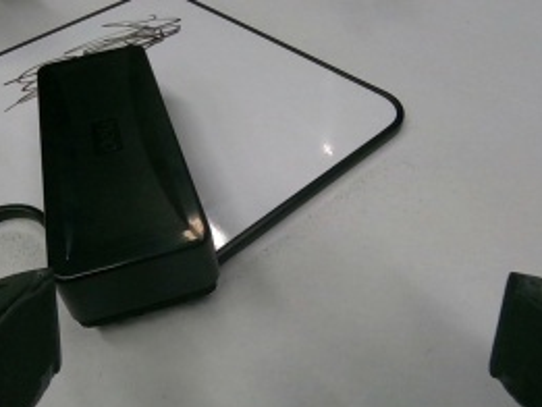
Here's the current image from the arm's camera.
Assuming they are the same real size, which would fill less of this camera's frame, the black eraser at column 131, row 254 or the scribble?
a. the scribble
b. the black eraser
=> a
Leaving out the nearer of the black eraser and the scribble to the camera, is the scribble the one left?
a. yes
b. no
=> a
